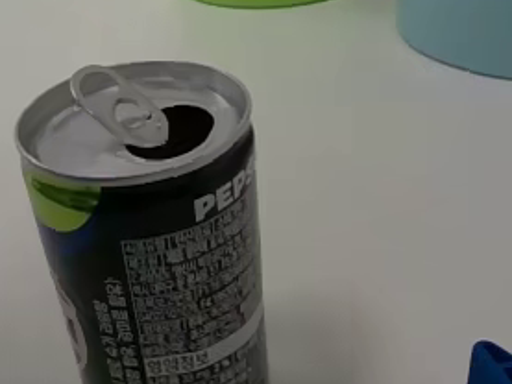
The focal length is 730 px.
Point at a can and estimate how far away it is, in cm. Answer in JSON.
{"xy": [146, 211], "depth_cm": 14.4}
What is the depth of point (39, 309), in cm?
26.3
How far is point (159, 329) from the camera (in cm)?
16.2
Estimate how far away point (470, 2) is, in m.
0.366
